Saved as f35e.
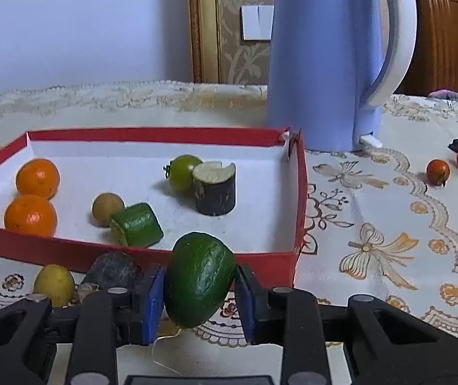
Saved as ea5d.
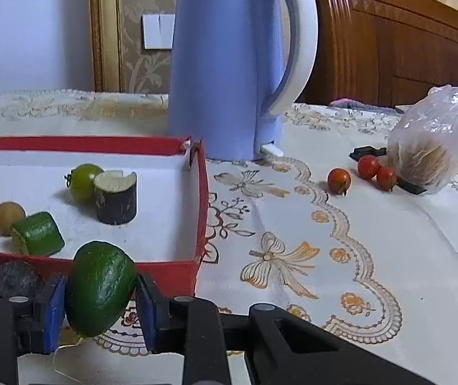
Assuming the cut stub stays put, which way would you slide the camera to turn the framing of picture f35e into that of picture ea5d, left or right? Right.
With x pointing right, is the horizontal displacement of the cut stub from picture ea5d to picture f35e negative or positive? Positive.
